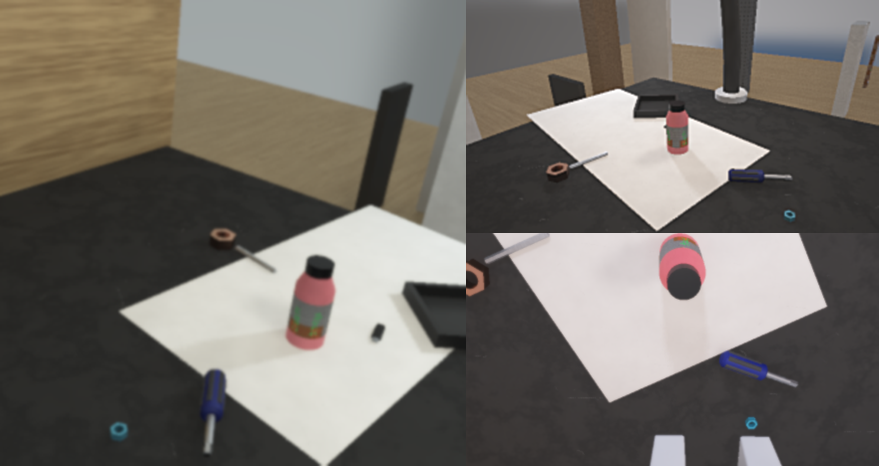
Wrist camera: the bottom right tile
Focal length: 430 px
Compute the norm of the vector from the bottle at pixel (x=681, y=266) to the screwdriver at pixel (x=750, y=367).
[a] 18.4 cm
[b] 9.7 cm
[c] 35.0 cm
a
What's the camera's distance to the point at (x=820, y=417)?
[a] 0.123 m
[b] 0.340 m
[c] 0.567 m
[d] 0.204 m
c
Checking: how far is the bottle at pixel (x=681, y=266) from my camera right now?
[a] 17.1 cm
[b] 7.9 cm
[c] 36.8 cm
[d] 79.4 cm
c
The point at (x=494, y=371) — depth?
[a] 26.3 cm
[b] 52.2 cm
b
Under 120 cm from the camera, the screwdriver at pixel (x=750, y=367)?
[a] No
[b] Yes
b
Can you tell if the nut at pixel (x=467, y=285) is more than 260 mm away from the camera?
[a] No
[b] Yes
b
